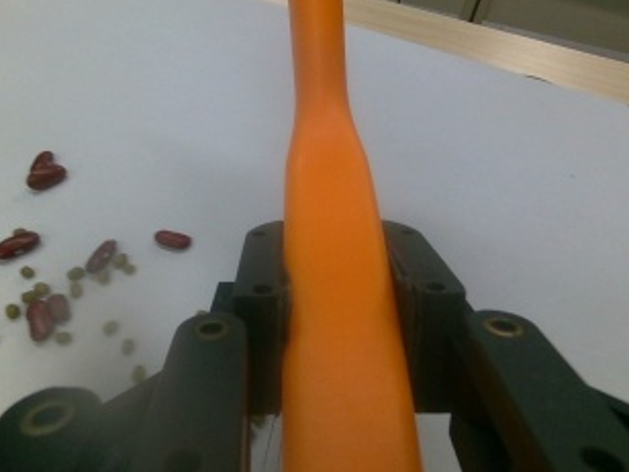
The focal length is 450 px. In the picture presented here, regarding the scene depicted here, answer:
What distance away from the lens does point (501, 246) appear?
0.190 meters

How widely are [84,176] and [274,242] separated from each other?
0.136 metres

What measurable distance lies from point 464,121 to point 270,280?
19.9 centimetres

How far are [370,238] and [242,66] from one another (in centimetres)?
20.5

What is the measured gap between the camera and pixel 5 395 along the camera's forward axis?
130 millimetres

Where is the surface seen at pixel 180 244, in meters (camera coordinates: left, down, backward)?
(0.052, 0.003, -0.170)

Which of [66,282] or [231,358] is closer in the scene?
[231,358]

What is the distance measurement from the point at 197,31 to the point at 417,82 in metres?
0.142

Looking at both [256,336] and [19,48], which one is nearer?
[256,336]

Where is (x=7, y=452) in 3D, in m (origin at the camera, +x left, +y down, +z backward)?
(0.036, 0.025, -0.050)

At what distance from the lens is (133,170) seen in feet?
0.642

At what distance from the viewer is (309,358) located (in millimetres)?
74

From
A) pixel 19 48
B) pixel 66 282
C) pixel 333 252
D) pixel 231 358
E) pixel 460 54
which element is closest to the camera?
pixel 231 358

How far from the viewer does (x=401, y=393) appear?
71 mm

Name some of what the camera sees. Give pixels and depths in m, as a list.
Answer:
- handle (337, 325): 0.078 m
- beans (31, 242): 0.163 m

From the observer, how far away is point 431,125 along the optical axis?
238 millimetres

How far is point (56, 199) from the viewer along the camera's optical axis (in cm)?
18.1

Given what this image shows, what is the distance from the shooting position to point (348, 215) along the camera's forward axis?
8.5 cm
